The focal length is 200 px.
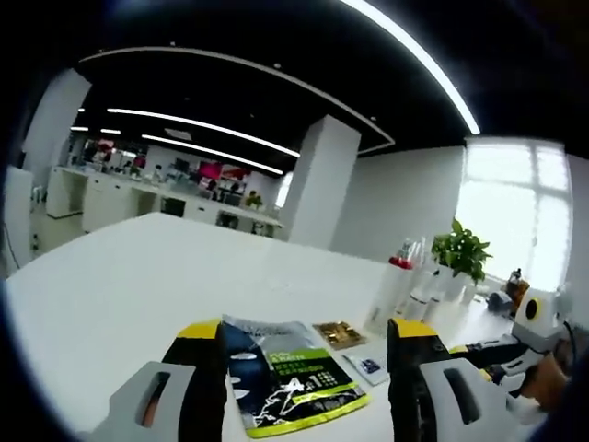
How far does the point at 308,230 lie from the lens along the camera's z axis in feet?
9.498

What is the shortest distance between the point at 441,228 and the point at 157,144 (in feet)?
22.069

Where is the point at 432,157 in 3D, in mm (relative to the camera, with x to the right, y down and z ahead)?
(1960, -1144, 2352)

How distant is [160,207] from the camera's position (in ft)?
8.078

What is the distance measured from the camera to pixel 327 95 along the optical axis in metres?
2.230

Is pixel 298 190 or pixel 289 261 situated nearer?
pixel 289 261

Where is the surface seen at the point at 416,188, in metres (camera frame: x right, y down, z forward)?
(1.708, -0.661, 2.558)

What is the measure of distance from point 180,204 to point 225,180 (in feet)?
10.184

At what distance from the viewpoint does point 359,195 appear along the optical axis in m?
3.731

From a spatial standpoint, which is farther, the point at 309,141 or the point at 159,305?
the point at 309,141

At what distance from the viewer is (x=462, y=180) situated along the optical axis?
6.149ft

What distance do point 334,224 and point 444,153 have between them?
6.890 feet

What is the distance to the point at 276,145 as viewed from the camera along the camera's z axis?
4425mm

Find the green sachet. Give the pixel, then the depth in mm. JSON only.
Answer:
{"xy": [293, 376], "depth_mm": 152}

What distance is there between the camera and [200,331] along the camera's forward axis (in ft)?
0.267

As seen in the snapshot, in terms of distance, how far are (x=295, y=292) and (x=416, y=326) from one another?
0.331m

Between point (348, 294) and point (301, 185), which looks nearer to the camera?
point (348, 294)

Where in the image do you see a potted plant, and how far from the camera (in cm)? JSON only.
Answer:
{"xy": [457, 256], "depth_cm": 68.4}

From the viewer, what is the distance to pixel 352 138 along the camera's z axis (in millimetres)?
2888
